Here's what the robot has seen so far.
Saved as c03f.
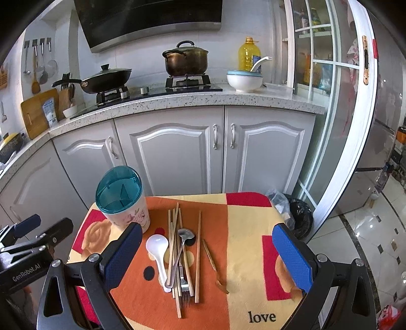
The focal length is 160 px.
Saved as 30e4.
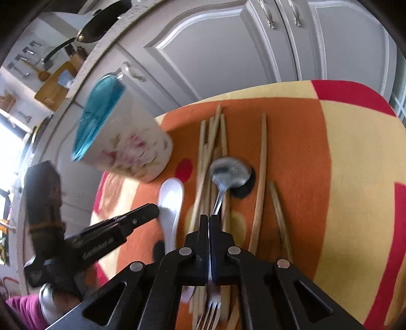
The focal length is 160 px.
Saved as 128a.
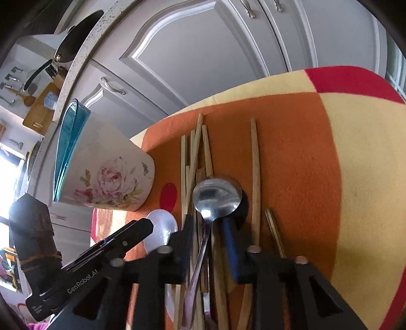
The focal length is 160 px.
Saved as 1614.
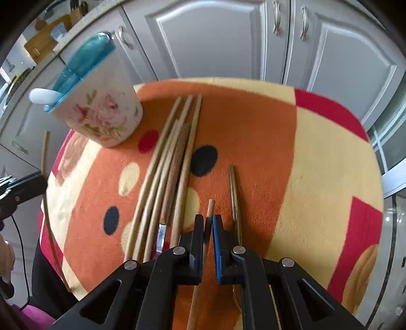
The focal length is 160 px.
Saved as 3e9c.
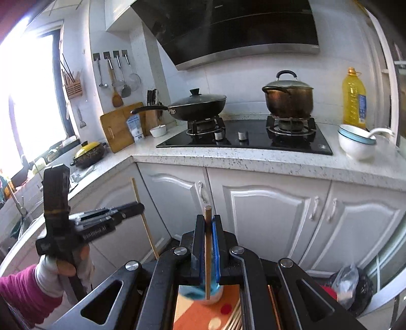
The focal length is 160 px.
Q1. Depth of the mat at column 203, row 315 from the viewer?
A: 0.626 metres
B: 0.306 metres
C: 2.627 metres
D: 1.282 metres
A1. B

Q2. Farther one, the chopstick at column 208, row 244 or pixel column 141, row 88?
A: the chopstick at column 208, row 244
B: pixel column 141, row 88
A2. B

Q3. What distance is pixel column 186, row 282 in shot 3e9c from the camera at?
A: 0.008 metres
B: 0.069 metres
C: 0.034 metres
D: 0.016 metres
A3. B

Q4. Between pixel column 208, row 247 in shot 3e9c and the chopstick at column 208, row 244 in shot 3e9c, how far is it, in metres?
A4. 0.003 metres.

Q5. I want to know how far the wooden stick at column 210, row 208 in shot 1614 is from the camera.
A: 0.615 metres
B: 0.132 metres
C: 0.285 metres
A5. B

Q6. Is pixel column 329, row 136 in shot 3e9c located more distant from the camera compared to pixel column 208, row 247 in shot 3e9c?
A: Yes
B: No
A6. A

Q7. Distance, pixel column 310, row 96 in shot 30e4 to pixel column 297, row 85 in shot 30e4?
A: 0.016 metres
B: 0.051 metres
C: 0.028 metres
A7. C

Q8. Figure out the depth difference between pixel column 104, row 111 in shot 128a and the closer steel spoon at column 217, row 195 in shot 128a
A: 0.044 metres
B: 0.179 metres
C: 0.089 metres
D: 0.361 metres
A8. D

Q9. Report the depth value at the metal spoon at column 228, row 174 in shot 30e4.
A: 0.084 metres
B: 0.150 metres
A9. B

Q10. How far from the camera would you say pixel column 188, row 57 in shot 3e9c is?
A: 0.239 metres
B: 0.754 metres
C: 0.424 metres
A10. B

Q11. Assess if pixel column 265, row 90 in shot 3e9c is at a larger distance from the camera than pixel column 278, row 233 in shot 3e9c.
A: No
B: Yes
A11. A

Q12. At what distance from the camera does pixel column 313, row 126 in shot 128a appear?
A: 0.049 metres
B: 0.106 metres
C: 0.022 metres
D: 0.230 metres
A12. B

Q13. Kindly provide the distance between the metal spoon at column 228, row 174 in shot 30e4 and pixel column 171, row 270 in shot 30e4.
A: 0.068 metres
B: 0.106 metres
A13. B

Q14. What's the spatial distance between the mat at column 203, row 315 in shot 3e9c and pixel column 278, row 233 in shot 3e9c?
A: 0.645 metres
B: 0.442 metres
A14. B

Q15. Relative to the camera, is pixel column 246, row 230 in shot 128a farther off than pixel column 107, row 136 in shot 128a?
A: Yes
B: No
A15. B

